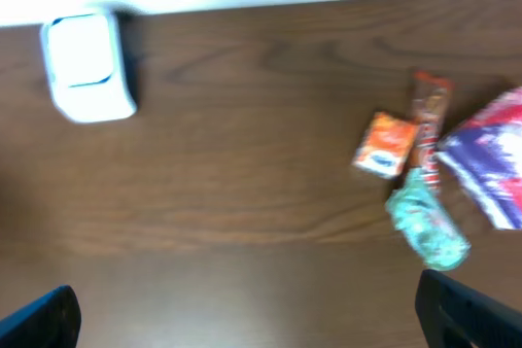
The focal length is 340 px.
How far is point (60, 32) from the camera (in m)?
0.411
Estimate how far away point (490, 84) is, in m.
0.458
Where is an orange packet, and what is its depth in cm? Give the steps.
Pixel: (381, 154)
Opposite edges: (374, 172), (397, 118)
Apparent size = sqrt((397 - 374)^2 + (172 - 118)^2) = 59 px
Physical size ≈ 7.6 cm
Depth = focal length * physical size / apparent size = 340 * 7.6 / 59 = 43.8 cm
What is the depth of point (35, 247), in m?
0.453
